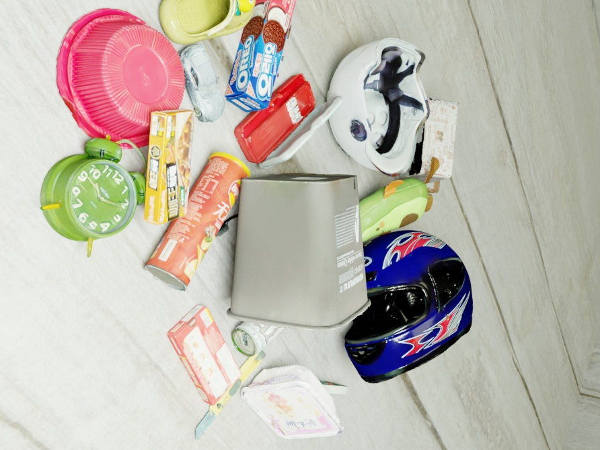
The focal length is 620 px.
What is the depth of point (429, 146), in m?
1.377
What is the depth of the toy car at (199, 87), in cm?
95.4
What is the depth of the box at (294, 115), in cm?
107.2
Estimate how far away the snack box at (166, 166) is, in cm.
85.3
